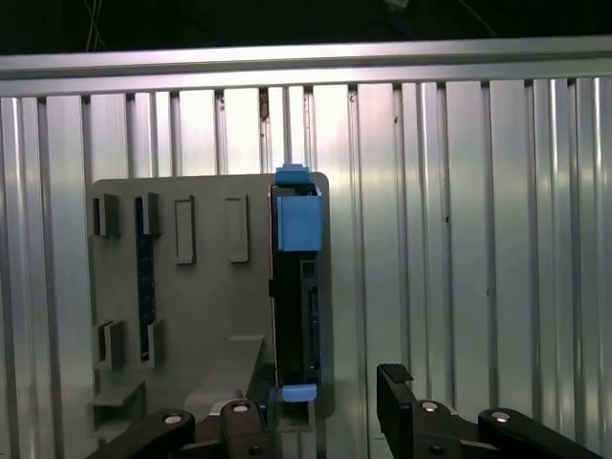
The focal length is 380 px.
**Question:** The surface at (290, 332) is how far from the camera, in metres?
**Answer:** about 0.185 metres

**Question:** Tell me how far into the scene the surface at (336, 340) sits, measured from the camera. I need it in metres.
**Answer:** about 0.341 metres

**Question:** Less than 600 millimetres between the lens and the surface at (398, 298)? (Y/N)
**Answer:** Y

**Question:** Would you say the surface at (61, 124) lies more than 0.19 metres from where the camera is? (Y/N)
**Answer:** Y

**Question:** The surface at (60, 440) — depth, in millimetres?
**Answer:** about 343 millimetres

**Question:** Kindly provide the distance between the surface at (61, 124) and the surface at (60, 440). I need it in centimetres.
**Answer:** about 28.7 centimetres

